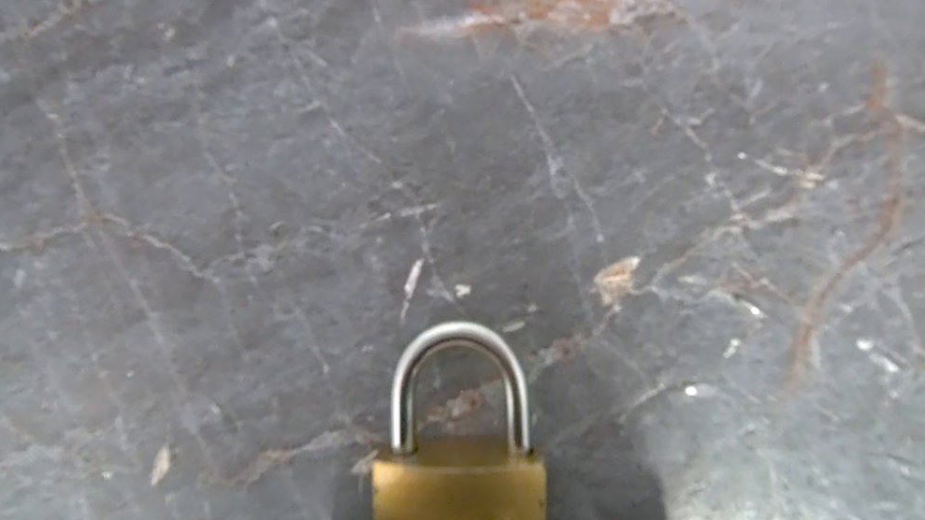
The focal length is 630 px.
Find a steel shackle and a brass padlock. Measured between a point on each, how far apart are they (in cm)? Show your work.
Steel shackle: pixel (455, 335), depth ≈ 9.6 cm
Brass padlock: pixel (455, 491), depth ≈ 8.8 cm
Difference across the image ≈ 1.9 cm
Depth difference = 9.6 - 8.8 = 0.8 cm
Distance = √(difference across the image² + depth difference²) = √(1.9² + 0.8²) = 2.1 cm
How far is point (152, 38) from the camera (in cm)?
9.5
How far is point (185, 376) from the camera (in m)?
0.098
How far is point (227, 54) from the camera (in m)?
0.095
